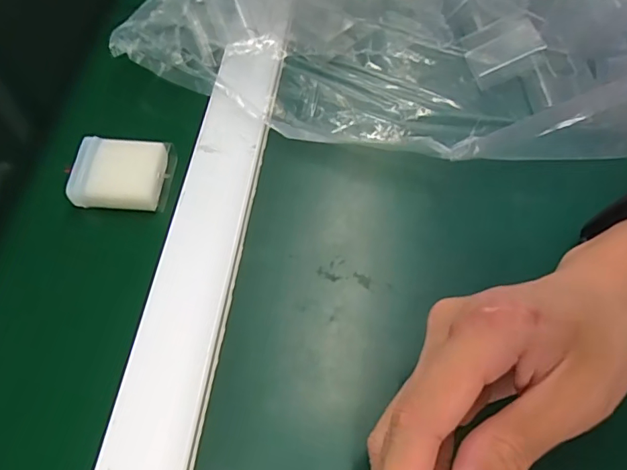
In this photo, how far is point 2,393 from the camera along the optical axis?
567 millimetres

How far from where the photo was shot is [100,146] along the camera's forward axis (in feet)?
0.96

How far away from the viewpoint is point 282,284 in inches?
10.48

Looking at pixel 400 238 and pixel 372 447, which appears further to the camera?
pixel 400 238

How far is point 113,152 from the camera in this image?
0.29 m

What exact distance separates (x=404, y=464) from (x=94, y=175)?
8.73 inches

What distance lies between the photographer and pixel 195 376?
0.24 metres

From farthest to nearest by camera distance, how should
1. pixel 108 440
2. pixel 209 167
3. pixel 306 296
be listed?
pixel 209 167 → pixel 306 296 → pixel 108 440

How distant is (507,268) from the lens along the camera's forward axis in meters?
0.28

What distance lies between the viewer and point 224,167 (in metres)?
0.30

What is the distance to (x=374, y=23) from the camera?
37.1 centimetres

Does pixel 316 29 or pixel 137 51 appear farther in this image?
pixel 316 29

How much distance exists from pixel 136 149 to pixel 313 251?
12.0 cm

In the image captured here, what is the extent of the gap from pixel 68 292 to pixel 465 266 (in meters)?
0.51

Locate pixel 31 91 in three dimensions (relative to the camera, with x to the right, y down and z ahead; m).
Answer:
(-0.415, -0.211, 0.737)

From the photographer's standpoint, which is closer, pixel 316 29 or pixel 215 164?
pixel 215 164

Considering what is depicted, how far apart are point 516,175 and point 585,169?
4.9 centimetres

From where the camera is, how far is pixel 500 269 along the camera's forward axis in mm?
280

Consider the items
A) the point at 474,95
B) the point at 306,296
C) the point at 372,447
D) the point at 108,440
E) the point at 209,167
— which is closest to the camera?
the point at 372,447

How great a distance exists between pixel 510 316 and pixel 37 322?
587 millimetres

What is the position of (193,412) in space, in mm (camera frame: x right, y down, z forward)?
(-56, 82, 233)

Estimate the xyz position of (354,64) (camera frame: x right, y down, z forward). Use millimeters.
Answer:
(29, -119, 348)

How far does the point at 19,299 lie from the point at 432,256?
0.53 m
